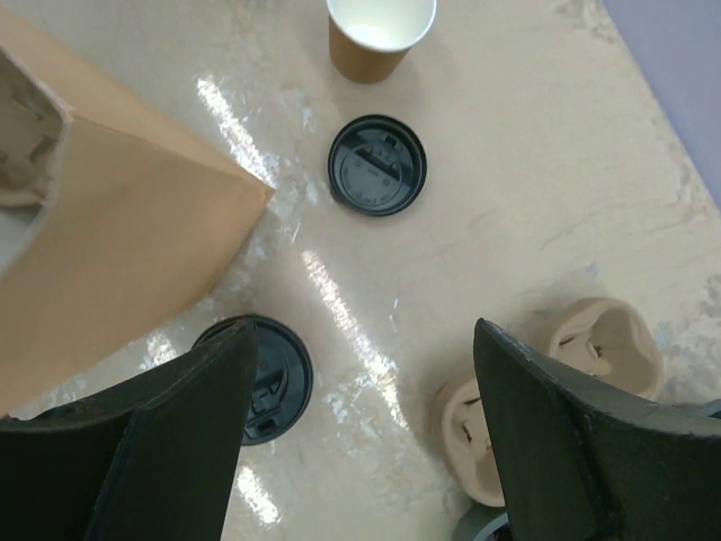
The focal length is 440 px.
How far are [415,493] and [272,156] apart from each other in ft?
1.124

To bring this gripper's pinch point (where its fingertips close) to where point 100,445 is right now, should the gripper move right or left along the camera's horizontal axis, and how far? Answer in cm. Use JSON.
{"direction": "left", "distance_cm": 3.7}

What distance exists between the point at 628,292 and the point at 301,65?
0.407m

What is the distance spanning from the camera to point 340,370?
0.410 meters

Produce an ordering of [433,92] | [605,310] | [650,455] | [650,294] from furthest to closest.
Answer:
1. [650,294]
2. [433,92]
3. [605,310]
4. [650,455]

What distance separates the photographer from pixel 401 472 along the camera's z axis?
0.415m

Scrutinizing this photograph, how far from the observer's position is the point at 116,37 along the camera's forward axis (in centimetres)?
38.8

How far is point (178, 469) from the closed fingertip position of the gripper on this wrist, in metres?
0.075

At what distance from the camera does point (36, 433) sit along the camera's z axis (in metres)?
0.050

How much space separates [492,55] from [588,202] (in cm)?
18.3

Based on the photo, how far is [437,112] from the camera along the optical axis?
17.34 inches

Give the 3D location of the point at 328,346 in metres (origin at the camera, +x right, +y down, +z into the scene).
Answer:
(-0.038, 0.064, 0.409)

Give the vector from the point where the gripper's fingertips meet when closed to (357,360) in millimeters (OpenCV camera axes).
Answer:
(-10, 59, 264)

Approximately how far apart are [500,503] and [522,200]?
283mm

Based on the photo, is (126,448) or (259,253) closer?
(126,448)

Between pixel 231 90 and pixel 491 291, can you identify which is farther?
pixel 491 291

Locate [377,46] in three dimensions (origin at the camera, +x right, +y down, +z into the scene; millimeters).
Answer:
(6, -175, 335)

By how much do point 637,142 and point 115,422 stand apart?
1.834ft

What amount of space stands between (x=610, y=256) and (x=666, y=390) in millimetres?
158

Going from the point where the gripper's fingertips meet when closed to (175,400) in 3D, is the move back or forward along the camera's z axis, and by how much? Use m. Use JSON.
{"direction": "back", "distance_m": 0.064}

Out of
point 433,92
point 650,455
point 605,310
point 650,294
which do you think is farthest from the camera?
point 650,294

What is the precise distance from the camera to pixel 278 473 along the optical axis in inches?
15.56

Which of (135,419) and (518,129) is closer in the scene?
(135,419)

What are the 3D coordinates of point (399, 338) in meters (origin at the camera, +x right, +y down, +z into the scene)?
(0.028, 0.058, 0.422)

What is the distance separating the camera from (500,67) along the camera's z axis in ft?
1.496

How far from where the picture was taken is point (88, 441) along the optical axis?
5.9 cm

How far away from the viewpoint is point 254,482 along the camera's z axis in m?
0.391
